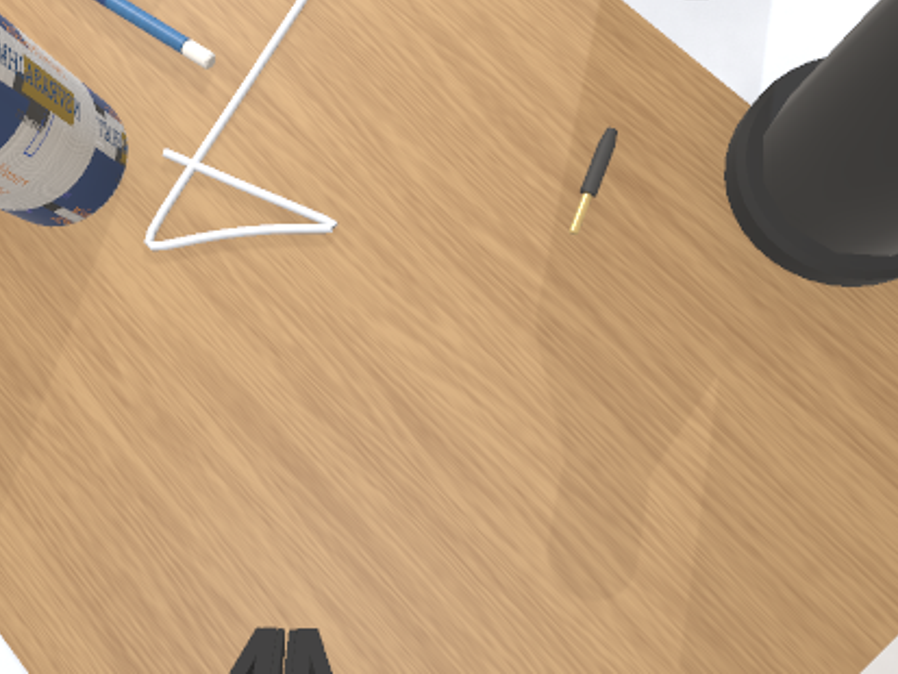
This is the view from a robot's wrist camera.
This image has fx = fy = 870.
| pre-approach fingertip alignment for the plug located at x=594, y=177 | 11 centimetres right and 8 centimetres up |
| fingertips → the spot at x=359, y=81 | 27 centimetres |
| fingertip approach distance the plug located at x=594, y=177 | 21 centimetres |
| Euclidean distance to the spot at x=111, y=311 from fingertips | 25 centimetres |
